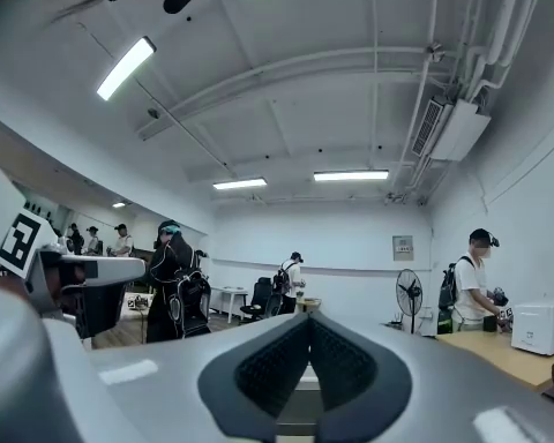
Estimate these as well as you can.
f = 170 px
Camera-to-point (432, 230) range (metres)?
3.03 m
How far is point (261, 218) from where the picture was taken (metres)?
4.86 m
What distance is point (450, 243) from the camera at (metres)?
2.24 m
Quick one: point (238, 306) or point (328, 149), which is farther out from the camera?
point (238, 306)
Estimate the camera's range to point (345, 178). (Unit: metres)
2.75 m
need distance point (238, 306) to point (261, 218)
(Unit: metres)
2.42 m
